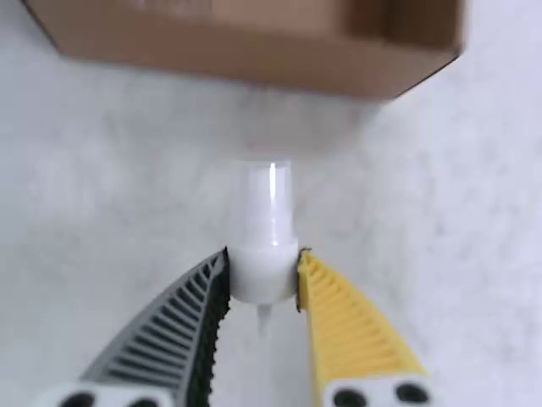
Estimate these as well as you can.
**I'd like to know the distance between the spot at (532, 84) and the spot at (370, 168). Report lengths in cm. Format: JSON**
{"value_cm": 16}

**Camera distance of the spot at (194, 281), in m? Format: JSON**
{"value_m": 0.11}

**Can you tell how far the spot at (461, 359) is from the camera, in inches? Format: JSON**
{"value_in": 9}

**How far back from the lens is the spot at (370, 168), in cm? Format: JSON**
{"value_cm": 25}

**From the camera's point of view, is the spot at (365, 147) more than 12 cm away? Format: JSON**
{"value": true}

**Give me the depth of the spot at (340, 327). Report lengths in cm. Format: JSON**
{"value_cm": 10}

